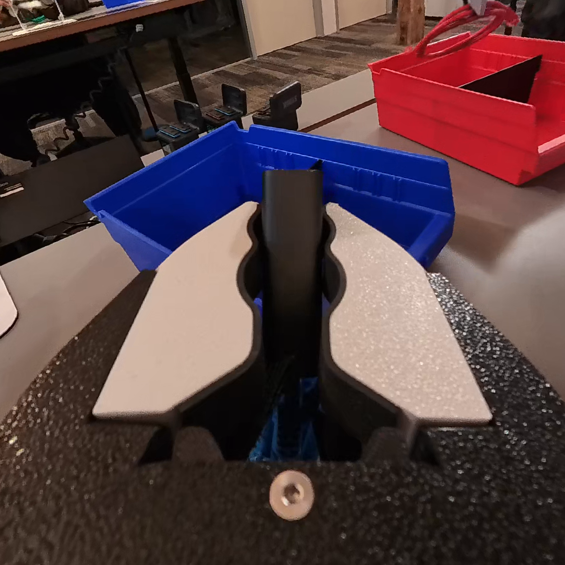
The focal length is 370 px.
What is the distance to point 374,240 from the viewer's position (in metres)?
0.105

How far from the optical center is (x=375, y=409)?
69 millimetres

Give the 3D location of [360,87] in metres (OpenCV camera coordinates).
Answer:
(0.172, -0.422, 0.759)

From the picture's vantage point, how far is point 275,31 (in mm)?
3920

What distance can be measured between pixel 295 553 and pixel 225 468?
13mm

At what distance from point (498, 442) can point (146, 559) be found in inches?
2.07

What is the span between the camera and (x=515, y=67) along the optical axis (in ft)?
1.618

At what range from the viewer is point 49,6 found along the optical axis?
4.338ft

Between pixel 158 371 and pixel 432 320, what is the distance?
57 millimetres

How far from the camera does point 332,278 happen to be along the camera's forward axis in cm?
10.0

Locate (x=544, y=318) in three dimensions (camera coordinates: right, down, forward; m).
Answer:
(0.216, 0.028, 0.308)

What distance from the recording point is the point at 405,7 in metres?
3.127

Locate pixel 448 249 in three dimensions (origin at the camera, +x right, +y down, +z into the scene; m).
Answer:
(0.173, -0.036, 0.382)

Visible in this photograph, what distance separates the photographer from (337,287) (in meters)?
0.097

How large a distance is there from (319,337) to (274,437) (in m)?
0.030

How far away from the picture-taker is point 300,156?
0.417 meters
